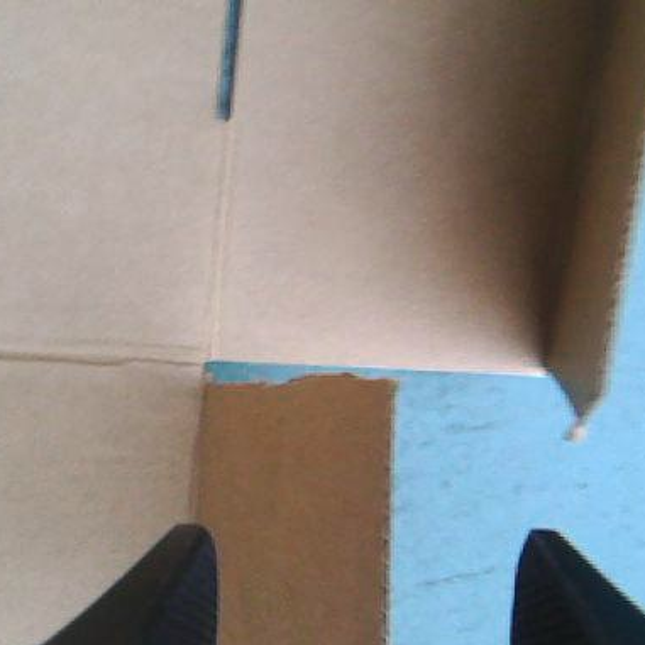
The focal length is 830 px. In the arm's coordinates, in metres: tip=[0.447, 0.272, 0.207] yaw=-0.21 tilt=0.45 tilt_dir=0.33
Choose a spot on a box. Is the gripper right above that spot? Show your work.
Box: at (51, 232)
Where the gripper would land: (235, 463)
Error right in the picture ≈ -0.036 m
Error up in the picture ≈ 0.052 m
Picture right, in the arm's axes = (cos(yaw), sin(yaw)) = (cos(-0.21), sin(-0.21)) = (0.978, -0.208)
Picture up, in the arm's axes = (-sin(yaw), cos(yaw)) = (0.208, 0.978)
Move = error right × picture right + error up × picture up = -0.036 × (0.978, -0.208) + 0.052 × (0.208, 0.978) = (-0.024, 0.058) m
Goal = tip + move = (0.447, 0.272) + (-0.024, 0.058) = (0.423, 0.330) m
Length of the move = √((-0.024)² + 0.058²) = 0.063 m
Lined up (within 0.02 m)? 0.063 ≥ 0.02, so no
